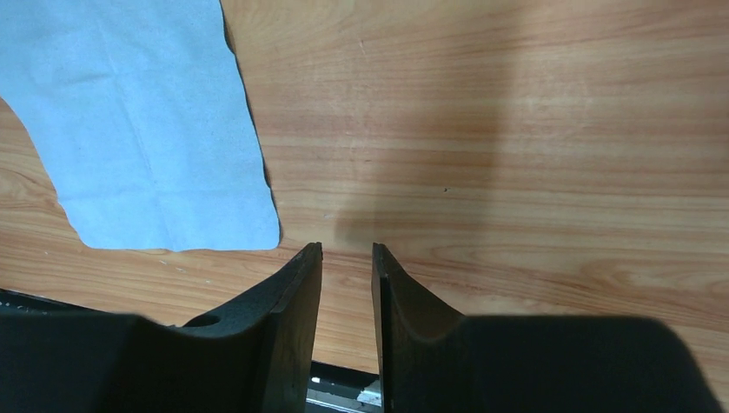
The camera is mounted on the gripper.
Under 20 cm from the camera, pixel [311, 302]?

yes

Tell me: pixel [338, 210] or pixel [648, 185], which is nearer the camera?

pixel [648, 185]

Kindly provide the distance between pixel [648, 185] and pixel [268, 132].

roughly 13.6 cm

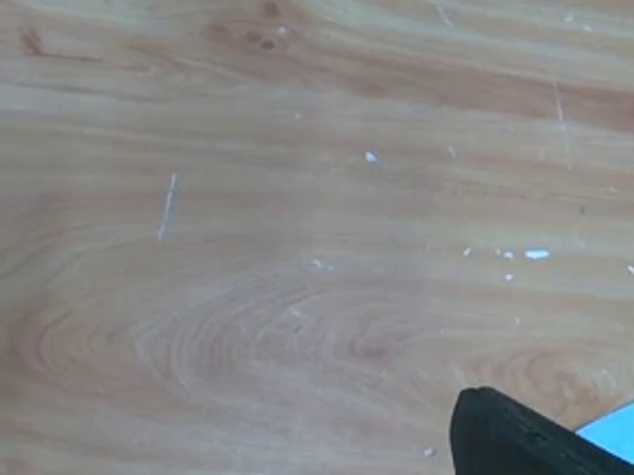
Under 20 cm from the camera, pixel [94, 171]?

no

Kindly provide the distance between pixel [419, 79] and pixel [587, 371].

roughly 12.0 cm

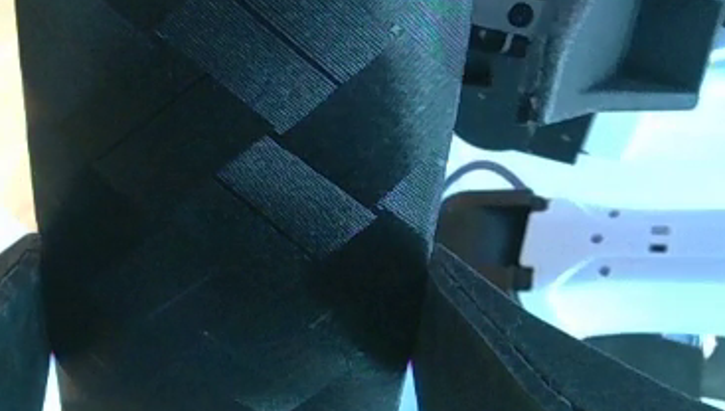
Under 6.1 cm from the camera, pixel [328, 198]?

no

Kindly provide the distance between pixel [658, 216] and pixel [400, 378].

roughly 34.7 cm

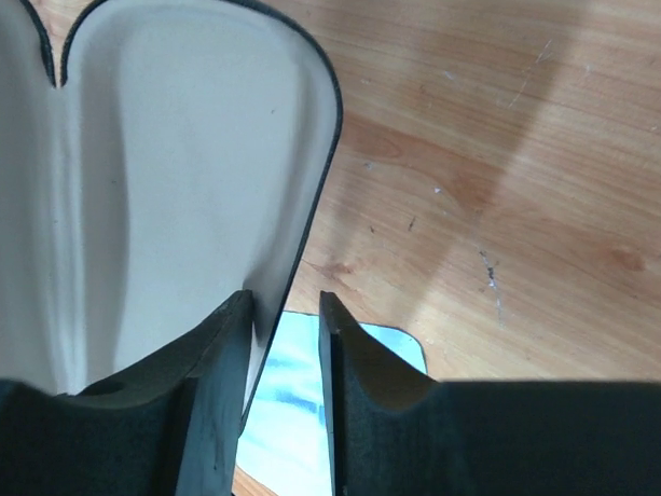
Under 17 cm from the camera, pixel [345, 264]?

no

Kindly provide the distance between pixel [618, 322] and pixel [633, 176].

roughly 4.7 cm

